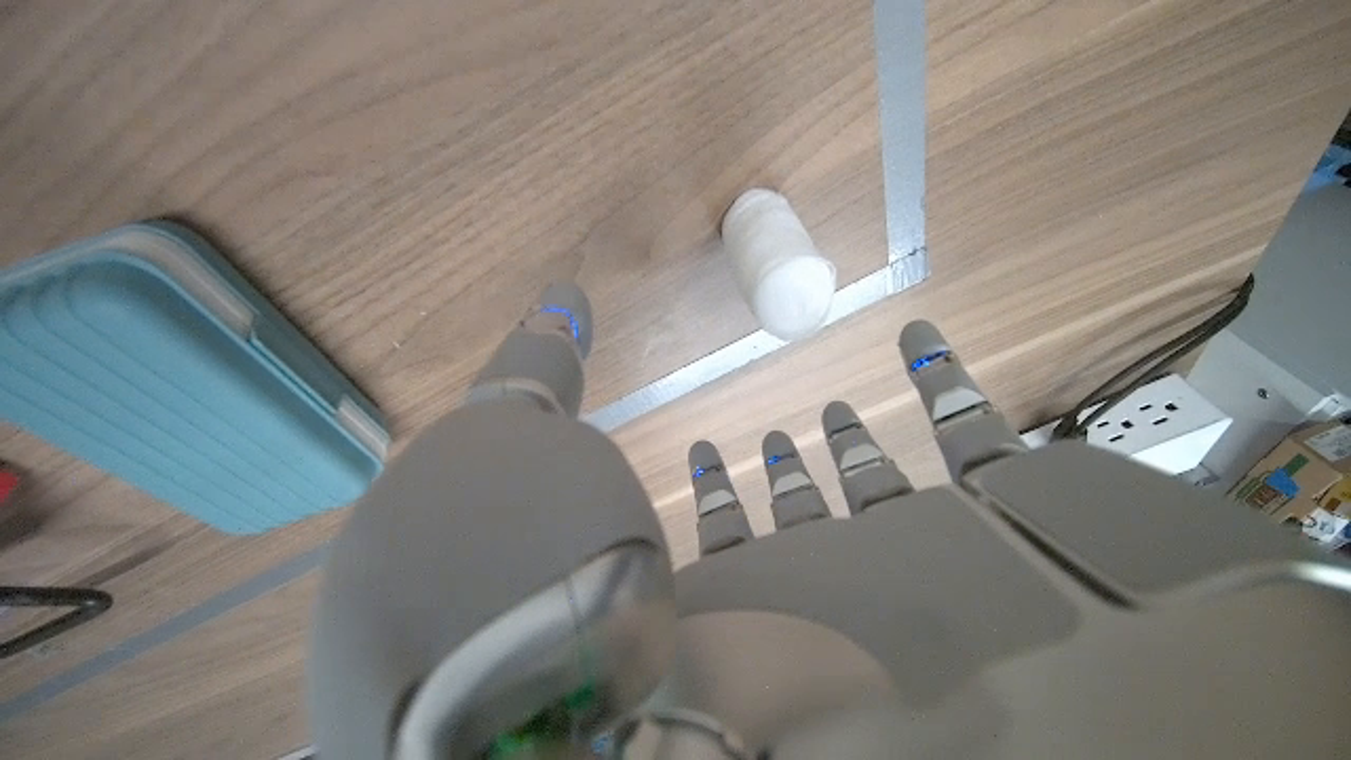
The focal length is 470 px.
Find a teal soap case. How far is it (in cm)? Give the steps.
Location: (172, 402)
Opposite edges: (132, 485), (240, 272)
Apparent size = sqrt((240 - 132)^2 + (485 - 272)^2) = 239 px
Actual size: about 8.8 cm
Depth = focal length * actual size / apparent size = 470 * 8.8 / 239 = 17.3 cm
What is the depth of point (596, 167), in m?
0.18
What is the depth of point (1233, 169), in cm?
23.9
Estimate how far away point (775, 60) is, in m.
0.17
